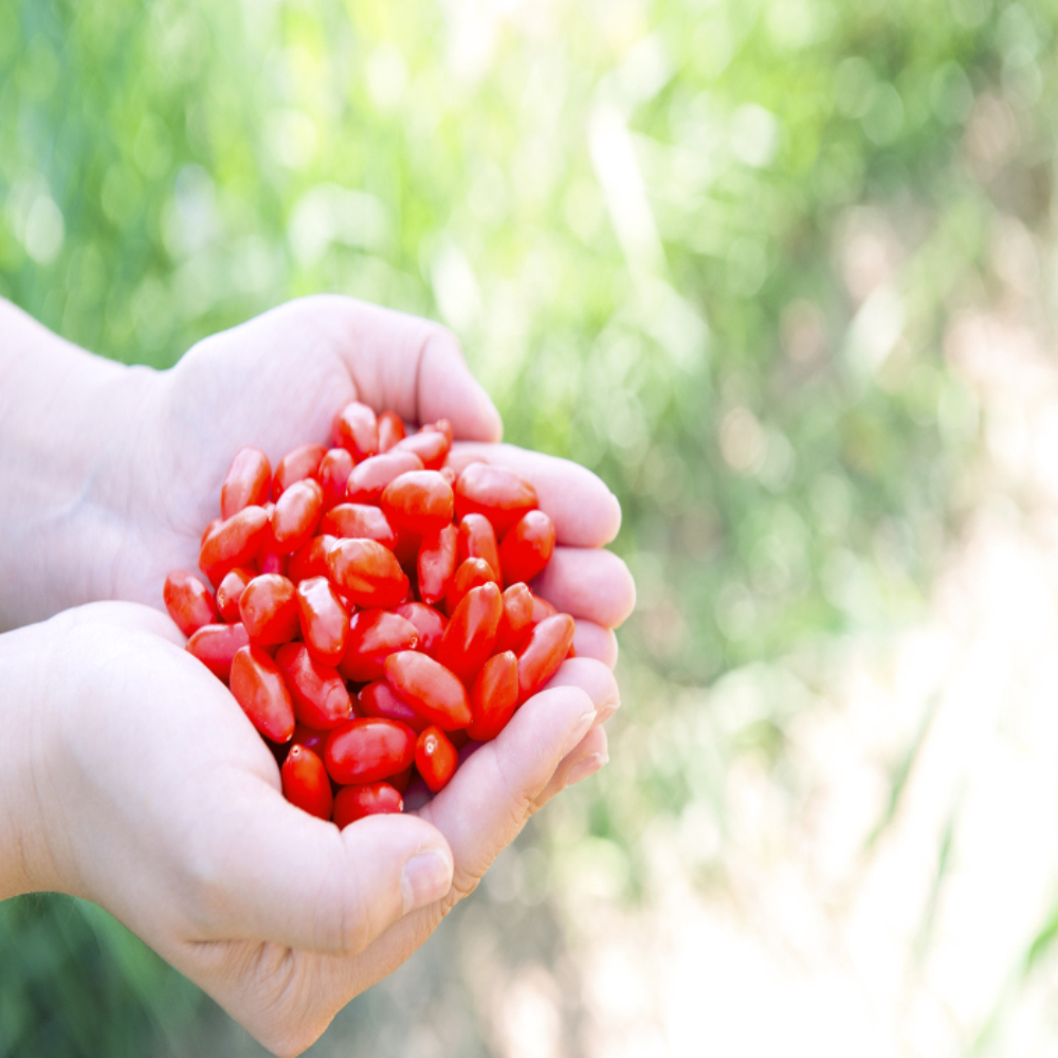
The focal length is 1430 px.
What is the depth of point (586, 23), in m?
0.464
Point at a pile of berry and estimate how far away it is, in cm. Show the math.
Position in the image: (374, 607)
Endpoints: (367, 814), (374, 414)
Span in the image = √((374 − 367)² + (814 − 414)²) = 400 px
Real span ≈ 8.7 cm
Distance from the camera = focal length × real span ÷ span in the image = 1430 × 8.7 ÷ 400 = 31.1 cm
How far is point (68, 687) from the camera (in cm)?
28.3
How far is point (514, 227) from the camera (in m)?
0.448
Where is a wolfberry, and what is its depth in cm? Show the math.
Position in the image: (262, 693)
Endpoints: (241, 648), (285, 741)
Span in the image = √((285 − 241)² + (741 − 648)²) = 103 px
Real span ≈ 2.1 cm
Distance from the camera = focal length × real span ÷ span in the image = 1430 × 2.1 ÷ 103 = 29.2 cm
